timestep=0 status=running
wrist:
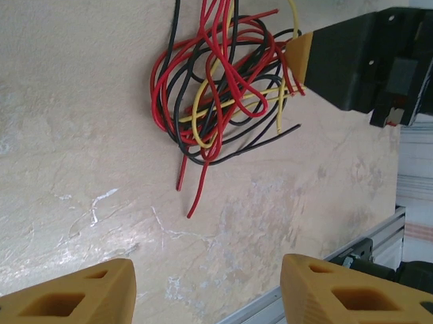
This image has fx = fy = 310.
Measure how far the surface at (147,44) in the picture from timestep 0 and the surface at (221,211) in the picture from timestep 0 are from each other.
156 mm.
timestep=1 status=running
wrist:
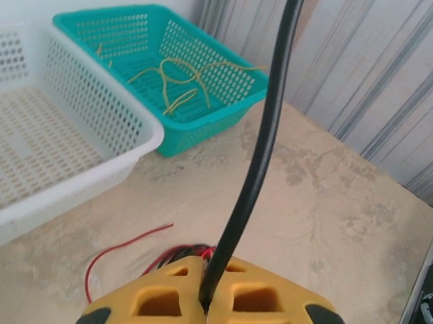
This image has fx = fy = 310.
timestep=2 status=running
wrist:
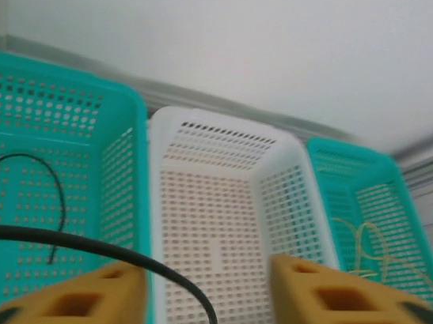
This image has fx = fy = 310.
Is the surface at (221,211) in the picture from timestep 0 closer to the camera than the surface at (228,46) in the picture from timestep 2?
Yes.
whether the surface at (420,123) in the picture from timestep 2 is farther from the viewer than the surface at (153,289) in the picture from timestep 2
Yes.
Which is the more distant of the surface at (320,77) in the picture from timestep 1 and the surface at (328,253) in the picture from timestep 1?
The surface at (320,77) in the picture from timestep 1.
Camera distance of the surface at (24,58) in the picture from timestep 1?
515 mm.
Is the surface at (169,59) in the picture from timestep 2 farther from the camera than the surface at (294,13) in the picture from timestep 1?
Yes.
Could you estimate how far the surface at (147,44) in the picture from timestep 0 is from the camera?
216 mm.
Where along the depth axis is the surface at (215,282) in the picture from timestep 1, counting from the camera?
72 mm.
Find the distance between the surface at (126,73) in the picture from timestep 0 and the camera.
206 mm.
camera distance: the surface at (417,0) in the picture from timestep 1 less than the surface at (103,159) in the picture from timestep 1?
No.
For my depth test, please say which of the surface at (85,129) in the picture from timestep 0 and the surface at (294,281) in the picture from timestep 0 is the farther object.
The surface at (85,129) in the picture from timestep 0.
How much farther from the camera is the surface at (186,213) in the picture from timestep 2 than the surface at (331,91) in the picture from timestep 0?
247 mm.
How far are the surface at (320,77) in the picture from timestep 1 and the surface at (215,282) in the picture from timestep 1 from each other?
752 mm.
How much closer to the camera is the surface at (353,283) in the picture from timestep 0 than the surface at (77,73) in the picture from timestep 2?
270 mm.
